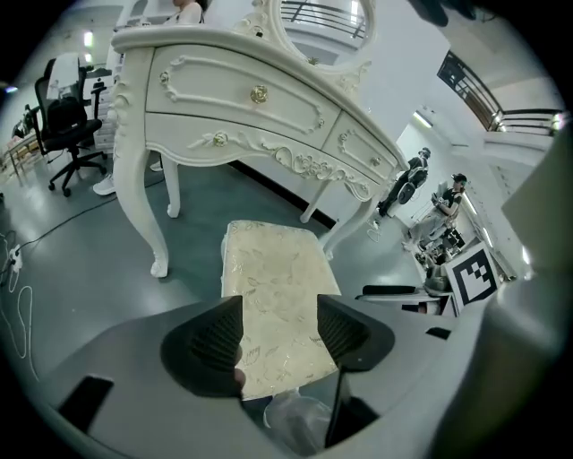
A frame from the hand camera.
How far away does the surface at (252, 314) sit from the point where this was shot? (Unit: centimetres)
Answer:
19 cm
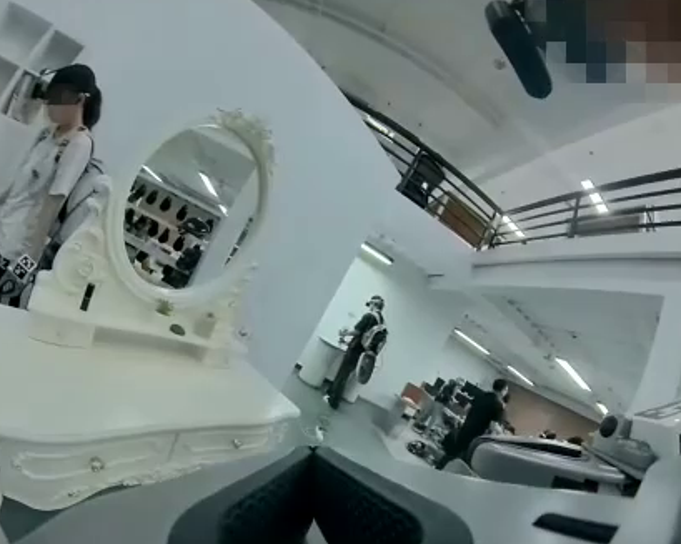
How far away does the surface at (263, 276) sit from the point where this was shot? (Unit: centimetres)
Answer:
104 cm
